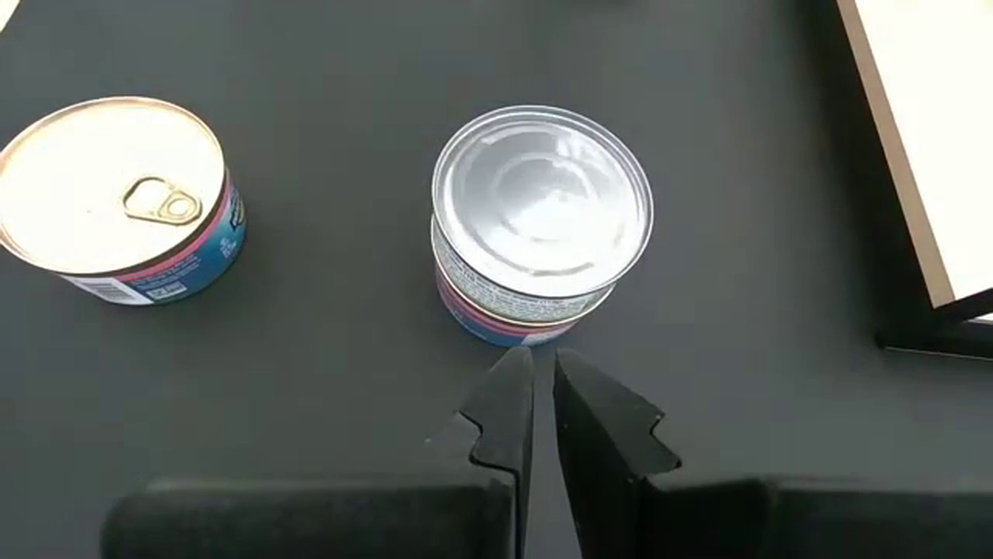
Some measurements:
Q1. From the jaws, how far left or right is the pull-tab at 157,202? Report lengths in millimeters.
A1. Left by 151 mm.

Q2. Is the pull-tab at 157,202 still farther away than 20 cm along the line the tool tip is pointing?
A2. No.

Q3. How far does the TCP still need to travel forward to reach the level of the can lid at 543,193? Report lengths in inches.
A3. 3.8 in.

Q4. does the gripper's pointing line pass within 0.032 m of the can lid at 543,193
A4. Yes.

